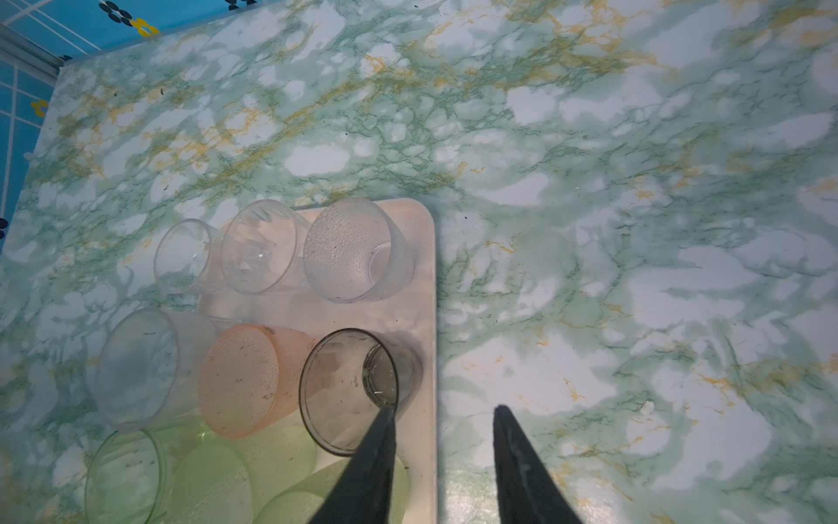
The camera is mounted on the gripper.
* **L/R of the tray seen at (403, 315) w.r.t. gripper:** Left
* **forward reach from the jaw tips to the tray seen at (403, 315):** 16 centimetres
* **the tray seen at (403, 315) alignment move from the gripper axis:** Left by 3 centimetres, down by 8 centimetres
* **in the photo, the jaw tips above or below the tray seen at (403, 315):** Below
